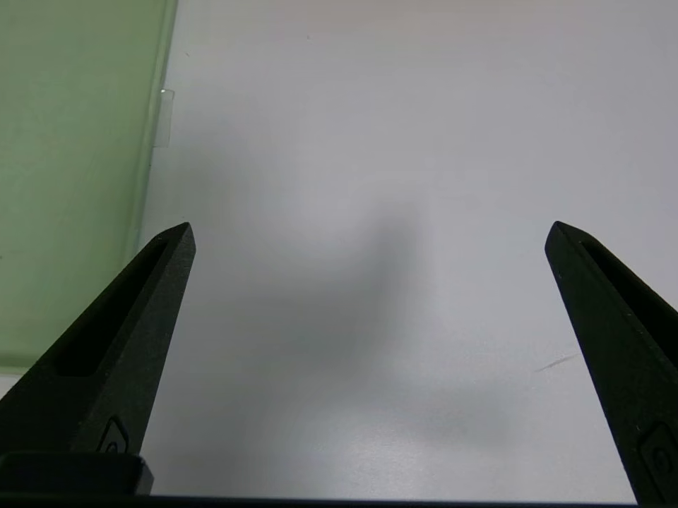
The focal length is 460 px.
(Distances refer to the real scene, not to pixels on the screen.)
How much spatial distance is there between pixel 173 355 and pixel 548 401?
0.568 feet

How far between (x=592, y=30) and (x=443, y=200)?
0.141m

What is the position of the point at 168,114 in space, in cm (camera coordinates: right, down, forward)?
(-8.5, -7.0, 22.7)

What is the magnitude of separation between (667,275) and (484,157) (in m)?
0.110

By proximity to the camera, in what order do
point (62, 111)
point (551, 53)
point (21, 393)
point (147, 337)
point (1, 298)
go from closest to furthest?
point (21, 393) < point (147, 337) < point (1, 298) < point (62, 111) < point (551, 53)

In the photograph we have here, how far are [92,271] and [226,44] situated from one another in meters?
0.134

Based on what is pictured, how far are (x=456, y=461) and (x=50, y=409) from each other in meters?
0.183

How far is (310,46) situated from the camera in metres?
0.243

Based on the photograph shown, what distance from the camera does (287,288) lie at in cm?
21.4

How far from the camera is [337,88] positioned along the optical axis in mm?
239

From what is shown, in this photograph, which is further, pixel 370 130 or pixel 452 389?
pixel 370 130

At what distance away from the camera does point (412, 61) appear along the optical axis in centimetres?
24.7

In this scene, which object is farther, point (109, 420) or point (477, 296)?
point (477, 296)

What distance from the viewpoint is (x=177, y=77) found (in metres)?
0.232

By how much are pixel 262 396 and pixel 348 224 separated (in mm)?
89

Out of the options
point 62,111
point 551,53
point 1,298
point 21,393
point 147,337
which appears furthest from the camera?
point 551,53

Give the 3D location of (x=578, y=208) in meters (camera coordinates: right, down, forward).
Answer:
(0.123, -0.023, 0.237)

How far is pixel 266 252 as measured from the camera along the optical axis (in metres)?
0.217

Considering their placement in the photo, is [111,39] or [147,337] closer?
[147,337]

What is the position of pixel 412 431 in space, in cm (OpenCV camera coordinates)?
(3.3, 8.0, 20.5)

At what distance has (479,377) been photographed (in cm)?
21.3

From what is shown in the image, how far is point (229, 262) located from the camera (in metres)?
0.214

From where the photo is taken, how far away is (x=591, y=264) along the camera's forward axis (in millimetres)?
95
